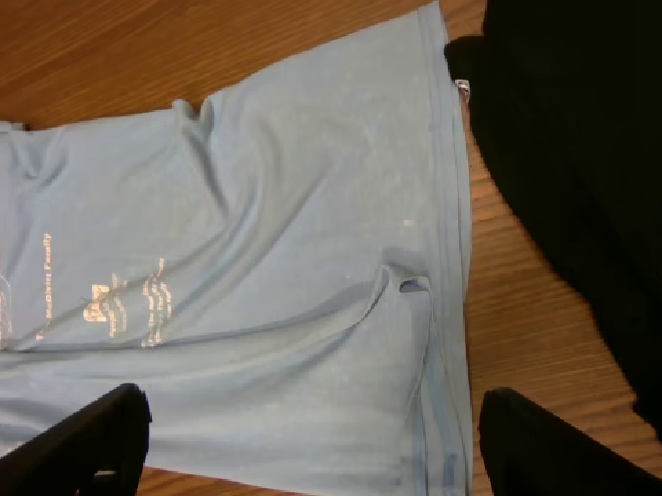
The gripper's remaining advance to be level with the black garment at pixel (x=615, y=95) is 8.7 inches.
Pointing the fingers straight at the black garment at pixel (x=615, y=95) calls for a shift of 7.4 inches to the right and 1.6 inches up.
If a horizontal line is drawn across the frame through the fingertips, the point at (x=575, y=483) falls below it.
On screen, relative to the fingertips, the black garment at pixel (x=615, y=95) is higher.
